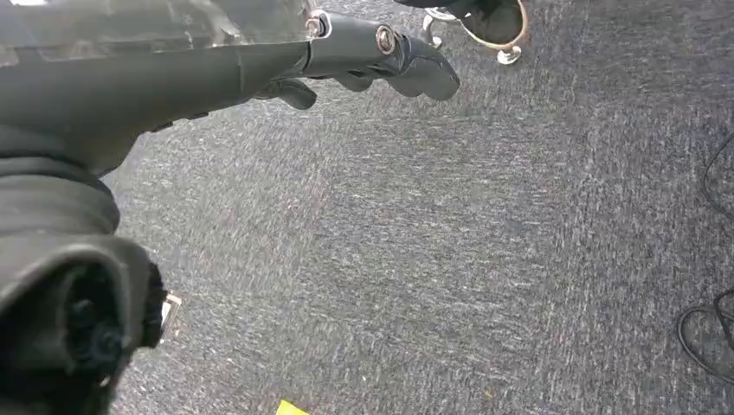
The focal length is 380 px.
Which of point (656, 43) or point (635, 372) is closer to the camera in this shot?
point (635, 372)

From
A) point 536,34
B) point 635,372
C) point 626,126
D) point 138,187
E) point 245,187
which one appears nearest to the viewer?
point 635,372

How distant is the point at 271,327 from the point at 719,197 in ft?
2.53

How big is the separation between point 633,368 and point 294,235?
25.51 inches

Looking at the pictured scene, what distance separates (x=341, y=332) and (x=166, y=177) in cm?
92.0

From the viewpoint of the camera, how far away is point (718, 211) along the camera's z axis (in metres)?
0.49

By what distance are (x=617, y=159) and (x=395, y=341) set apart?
459 mm

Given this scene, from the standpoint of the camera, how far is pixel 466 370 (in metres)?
0.56

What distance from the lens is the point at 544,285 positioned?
1.824 feet

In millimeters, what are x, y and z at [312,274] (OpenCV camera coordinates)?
(-112, 137, 785)

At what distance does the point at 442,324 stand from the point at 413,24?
0.75 meters

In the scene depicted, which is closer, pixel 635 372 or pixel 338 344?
pixel 635 372

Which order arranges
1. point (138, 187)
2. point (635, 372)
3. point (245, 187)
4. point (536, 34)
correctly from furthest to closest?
1. point (138, 187)
2. point (245, 187)
3. point (536, 34)
4. point (635, 372)

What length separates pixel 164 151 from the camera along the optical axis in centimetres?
136.9

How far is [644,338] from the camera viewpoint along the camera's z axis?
472 mm

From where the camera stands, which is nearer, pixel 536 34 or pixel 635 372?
pixel 635 372

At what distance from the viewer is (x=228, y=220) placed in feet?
3.30

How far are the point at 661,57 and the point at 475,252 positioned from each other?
0.44 meters

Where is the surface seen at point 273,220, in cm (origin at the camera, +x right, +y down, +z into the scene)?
(-22.5, 2.9, 91.4)

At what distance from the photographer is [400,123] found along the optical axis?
84.5 centimetres

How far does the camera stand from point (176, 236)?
3.586ft

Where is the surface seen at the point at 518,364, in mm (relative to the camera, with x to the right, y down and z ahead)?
(217, 221, 529)

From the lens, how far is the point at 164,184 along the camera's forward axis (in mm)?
1261
